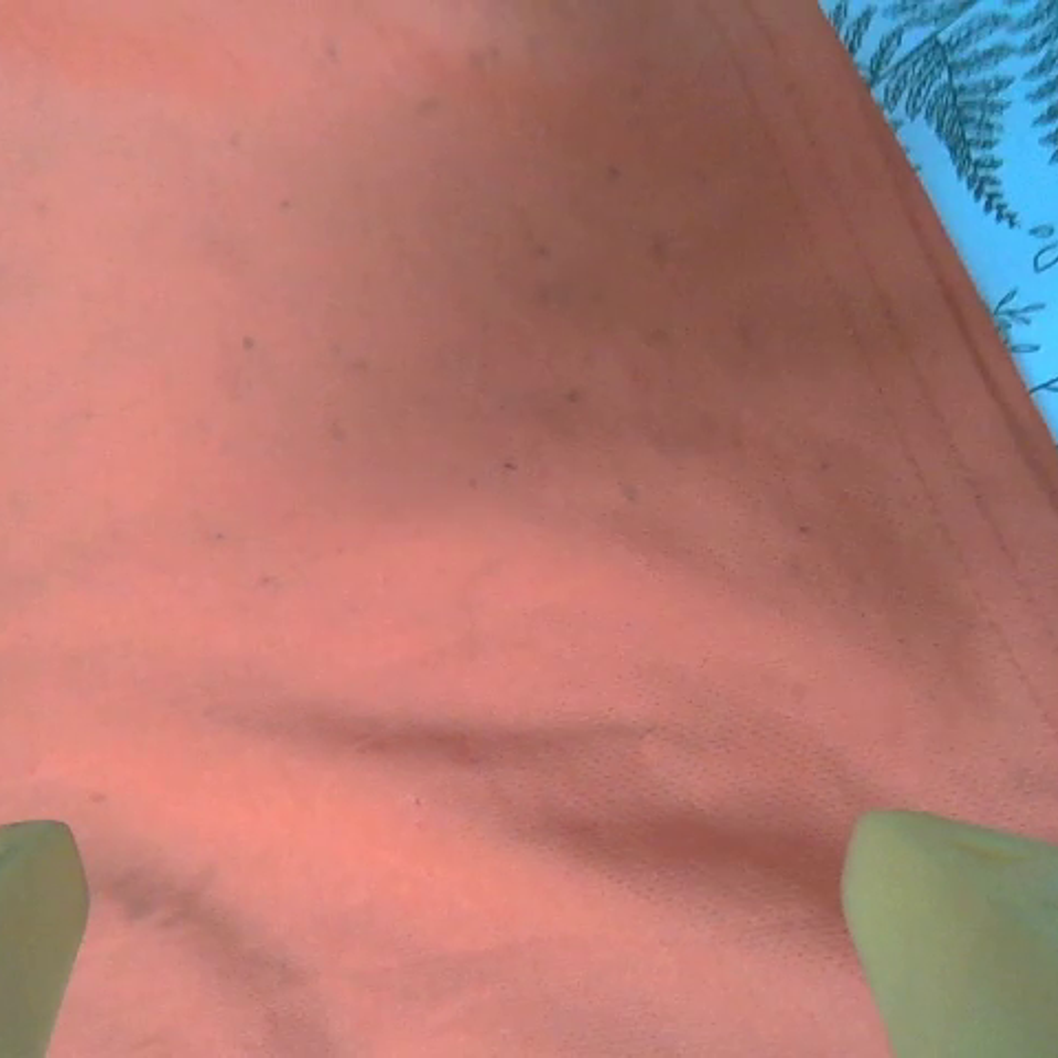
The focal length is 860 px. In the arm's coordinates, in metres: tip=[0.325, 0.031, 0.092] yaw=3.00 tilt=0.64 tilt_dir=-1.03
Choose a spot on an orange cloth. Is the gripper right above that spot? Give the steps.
Orange cloth: at (430, 468)
Spot straight below the gripper: (635, 725)
Offset right in the image ≈ -0.043 m
Offset up in the image ≈ 0.051 m
Image right, in the arm's axes = (cos(yaw), sin(yaw)) = (cos(3.00), sin(3.00)) = (-0.990, 0.141)
Image up, in the arm's axes = (-sin(yaw), cos(yaw)) = (-0.141, -0.990)
Move = offset right × image right + offset up × image up = -0.043 × (-0.990, 0.141) + 0.051 × (-0.141, -0.990) = (0.035, -0.057) m
Target = tip + move = (0.325, 0.031) + (0.035, -0.057) = (0.360, -0.026) m
Distance to move = √(0.035² + (-0.057)²) = 0.067 m
Lined up (within 0.02 m)? 0.067 ≥ 0.02, so no
